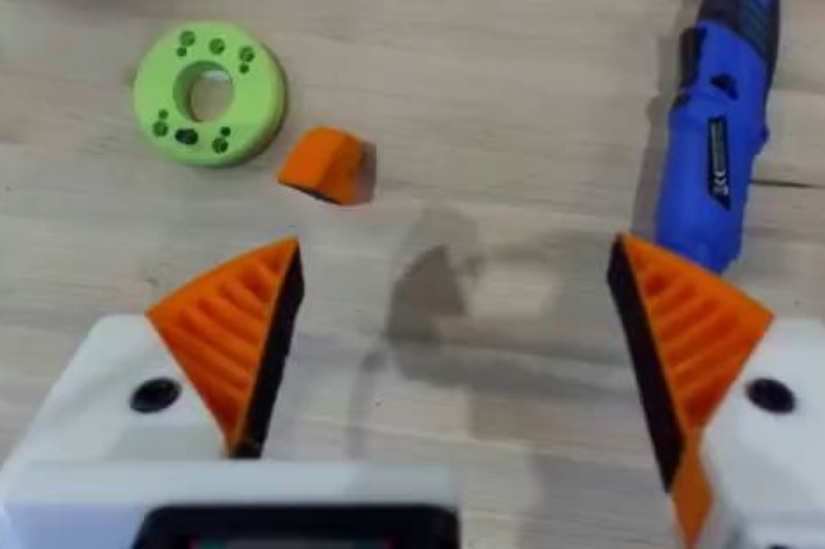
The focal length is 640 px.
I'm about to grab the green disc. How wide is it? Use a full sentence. To fit around the green disc, the fingers should spread 91mm.
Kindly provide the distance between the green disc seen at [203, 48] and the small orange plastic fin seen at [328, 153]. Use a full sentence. In the real scene, the green disc seen at [203, 48] and the small orange plastic fin seen at [328, 153] are separated by 126mm, point to point.
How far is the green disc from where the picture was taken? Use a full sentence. From the lens, the green disc is about 391mm away.
